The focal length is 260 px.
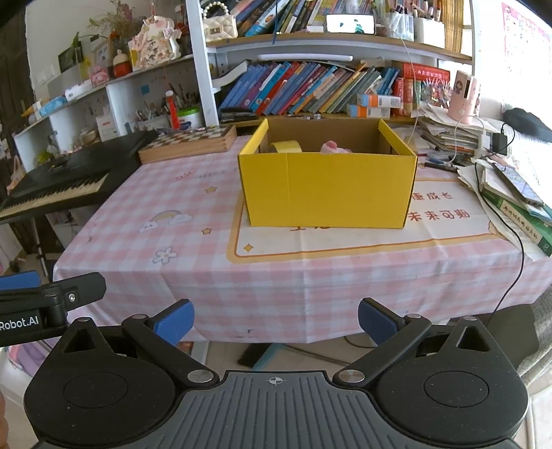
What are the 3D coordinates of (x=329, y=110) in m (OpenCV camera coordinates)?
(0.181, -0.446, 0.808)

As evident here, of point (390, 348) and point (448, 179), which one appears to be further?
point (448, 179)

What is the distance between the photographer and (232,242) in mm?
374

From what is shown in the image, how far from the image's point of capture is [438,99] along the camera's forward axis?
2.236ft

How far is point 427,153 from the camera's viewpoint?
590 millimetres

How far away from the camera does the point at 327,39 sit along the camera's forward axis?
63.7cm

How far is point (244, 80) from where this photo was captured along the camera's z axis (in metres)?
0.751

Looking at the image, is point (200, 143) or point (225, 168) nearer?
point (225, 168)

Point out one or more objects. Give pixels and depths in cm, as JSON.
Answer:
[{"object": "yellow cardboard box", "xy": [328, 190], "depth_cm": 33.9}, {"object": "wooden chessboard box", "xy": [188, 143], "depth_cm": 66.6}, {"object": "black keyboard", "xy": [59, 180], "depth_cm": 69.1}, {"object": "pink checked tablecloth", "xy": [173, 221], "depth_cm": 43.3}]

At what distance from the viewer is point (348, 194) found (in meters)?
0.339

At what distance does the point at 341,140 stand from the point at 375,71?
48.2cm

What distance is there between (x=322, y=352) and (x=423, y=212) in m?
0.760

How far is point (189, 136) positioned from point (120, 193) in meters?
0.271

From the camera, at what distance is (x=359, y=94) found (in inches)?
29.31

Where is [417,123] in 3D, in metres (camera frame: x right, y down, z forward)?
(0.438, -0.362, 0.664)

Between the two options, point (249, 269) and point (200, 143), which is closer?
point (249, 269)

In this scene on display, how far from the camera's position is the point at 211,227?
408 mm

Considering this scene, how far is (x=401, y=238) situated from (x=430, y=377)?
334 millimetres
